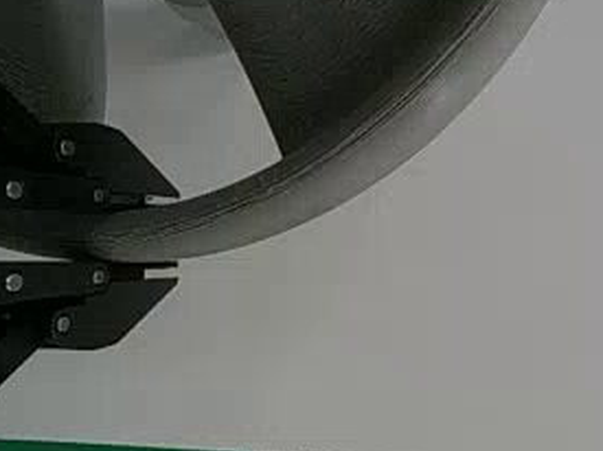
### How much larger is the depth of the point at 547,169 than that of the point at 33,152? No need to be exact.
0.18 m

### Need depth of the point at 577,296 from the camera. No need to be exact.
0.28 m

### What's the distance between the point at 547,169 and the point at 569,20? No need to be exact.
0.10 m

### depth from camera for the point at 84,169
No need to be exact.
0.12 m

### Length of the straight line joining the point at 84,169 and the point at 33,152? No need to be exact.
0.01 m

